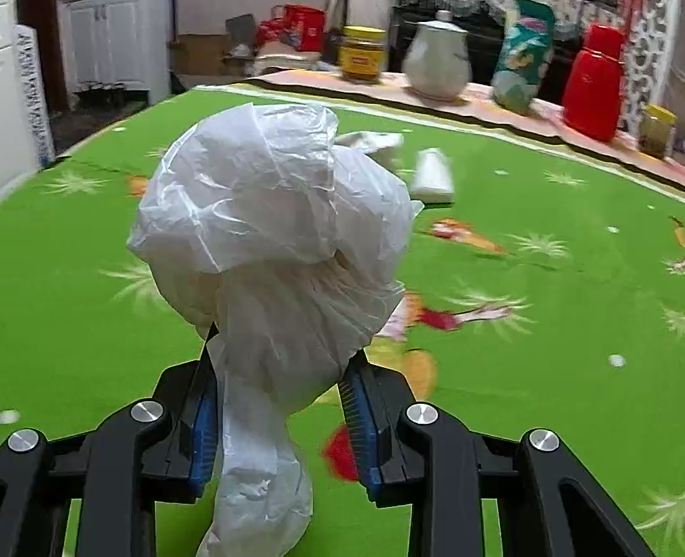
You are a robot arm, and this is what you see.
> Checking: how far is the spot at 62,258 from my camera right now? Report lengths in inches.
10.3
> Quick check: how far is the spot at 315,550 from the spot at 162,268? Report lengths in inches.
5.5
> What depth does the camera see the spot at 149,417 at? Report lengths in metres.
0.072
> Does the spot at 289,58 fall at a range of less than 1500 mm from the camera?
No.
